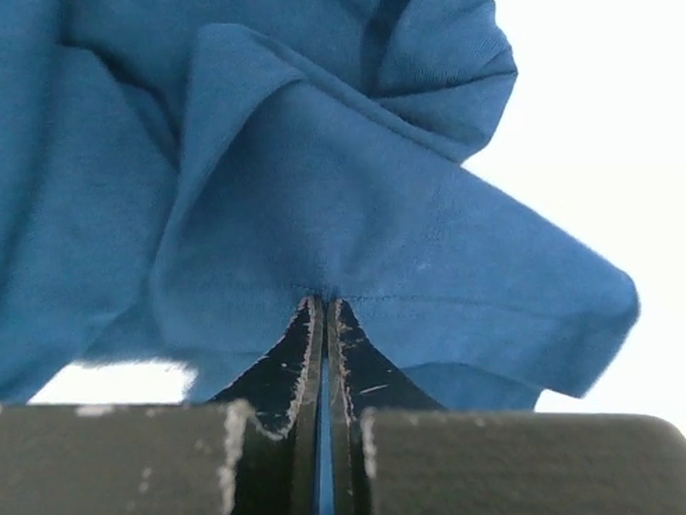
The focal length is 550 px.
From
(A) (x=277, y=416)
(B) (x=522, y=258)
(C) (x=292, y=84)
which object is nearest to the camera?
(A) (x=277, y=416)

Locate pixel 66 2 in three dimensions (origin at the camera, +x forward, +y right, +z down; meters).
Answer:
(0.127, -0.067, -0.062)

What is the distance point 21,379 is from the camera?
0.480ft

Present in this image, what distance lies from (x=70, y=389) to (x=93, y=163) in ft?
0.239

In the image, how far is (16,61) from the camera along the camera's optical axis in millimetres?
121

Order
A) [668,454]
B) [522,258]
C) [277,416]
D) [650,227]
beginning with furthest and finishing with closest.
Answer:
[650,227], [522,258], [277,416], [668,454]

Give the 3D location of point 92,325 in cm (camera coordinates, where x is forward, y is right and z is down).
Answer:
(14.8, -7.0, 1.8)

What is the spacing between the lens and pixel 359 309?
15.6 centimetres

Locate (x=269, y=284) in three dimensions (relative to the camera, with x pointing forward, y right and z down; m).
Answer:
(0.152, -0.021, 0.007)

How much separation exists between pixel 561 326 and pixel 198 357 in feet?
0.377

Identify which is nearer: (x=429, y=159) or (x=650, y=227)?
(x=429, y=159)

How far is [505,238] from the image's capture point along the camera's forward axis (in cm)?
16.1

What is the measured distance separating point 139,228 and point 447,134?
0.087m

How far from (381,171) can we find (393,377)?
67 mm

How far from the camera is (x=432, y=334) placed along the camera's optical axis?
0.550 feet

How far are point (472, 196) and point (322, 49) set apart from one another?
0.192 ft

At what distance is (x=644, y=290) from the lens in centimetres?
19.8

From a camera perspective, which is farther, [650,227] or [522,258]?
[650,227]

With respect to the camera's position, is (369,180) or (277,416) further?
(369,180)

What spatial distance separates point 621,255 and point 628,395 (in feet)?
0.185

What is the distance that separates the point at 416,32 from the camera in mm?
140

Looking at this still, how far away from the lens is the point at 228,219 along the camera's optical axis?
14.5cm

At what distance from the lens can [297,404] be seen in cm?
7.7
